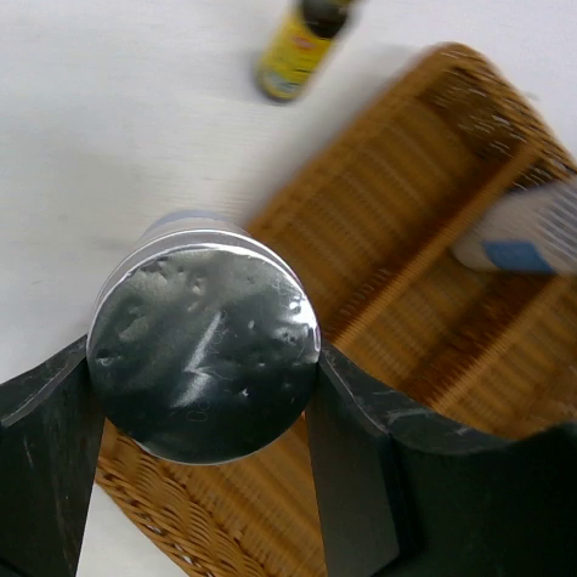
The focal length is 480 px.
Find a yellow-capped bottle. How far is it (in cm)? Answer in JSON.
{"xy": [301, 43], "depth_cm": 29.2}
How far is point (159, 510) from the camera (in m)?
0.320
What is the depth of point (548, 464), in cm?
4.0
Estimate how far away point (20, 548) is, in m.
0.084
